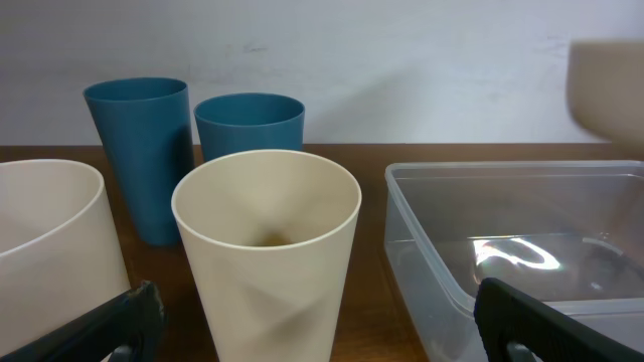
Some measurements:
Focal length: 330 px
<question>Measure the sideways offset of the container at (533, 224) from the jaws. (Unit: centimetres) Answer in JSON. Count left as positive.</question>
<answer>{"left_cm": -25.4}</answer>
<question>To aim straight at the blue cup at (139, 110), how far up or down in the gripper's frame should the gripper travel in centimetres? Answer in JSON. Use signs: + is up.</question>
<answer>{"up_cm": 0.5}</answer>
<question>How far in front of the end effector tip, along its axis, is the container at (533, 224) in centimetres? Answer in JSON.</question>
<answer>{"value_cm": 25.9}</answer>
<question>How far forward of the tool tip is the blue cup at (139, 110), along the tool axis in centimetres? Answer in JSON.</question>
<answer>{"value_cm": 20.7}</answer>
